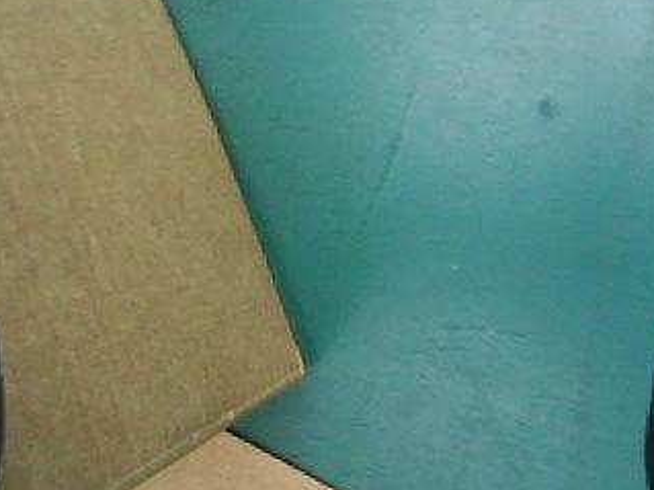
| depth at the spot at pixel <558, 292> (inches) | 9 |
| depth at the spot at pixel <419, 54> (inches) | 9 |
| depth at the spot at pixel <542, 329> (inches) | 9 |
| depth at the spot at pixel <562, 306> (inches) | 9 |
